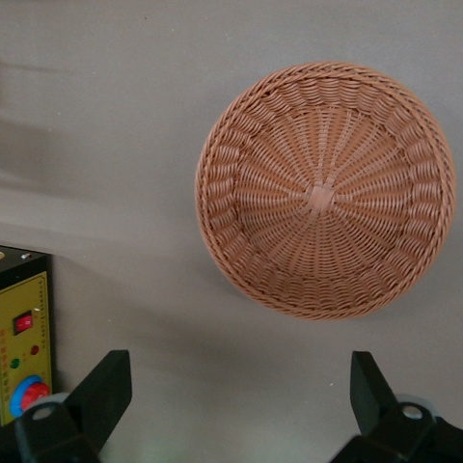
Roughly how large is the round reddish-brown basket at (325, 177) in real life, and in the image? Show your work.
Physical size ≈ 28.9 cm
Edge pixels: (196, 190), (454, 190)
Size in pixels = 454 - 196 = 258 px
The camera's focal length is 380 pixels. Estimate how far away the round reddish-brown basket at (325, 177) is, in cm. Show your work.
Distance = focal length * physical size / size in pixels = 380 * 28.9 / 258 = 42.6 cm
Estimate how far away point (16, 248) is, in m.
0.574
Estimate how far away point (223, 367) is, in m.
0.563
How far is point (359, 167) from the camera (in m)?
0.454
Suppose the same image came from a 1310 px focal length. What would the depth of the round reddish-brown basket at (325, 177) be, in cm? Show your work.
Distance = focal length * physical size / size in pixels = 1310 * 28.9 / 258 = 146.7 cm
